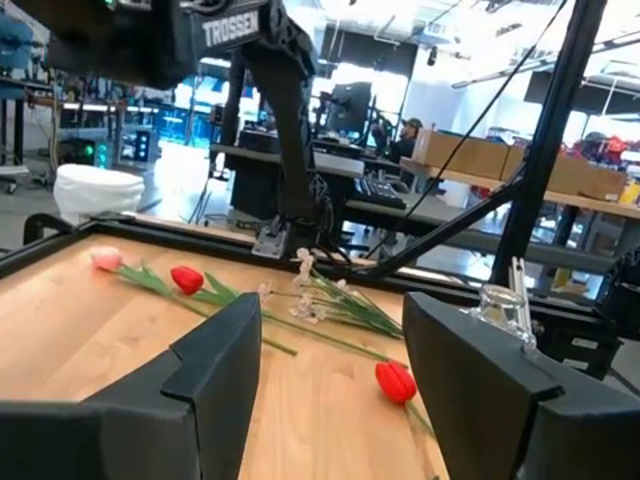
Looking through the camera, pixel (530,387) is about 63mm away.
The distance between the camera and pixel (376,286) comes out to 783mm.
The depth of pixel (484,443) is 72mm.
The extra depth of pixel (495,70) over pixel (594,222) is 1459mm.
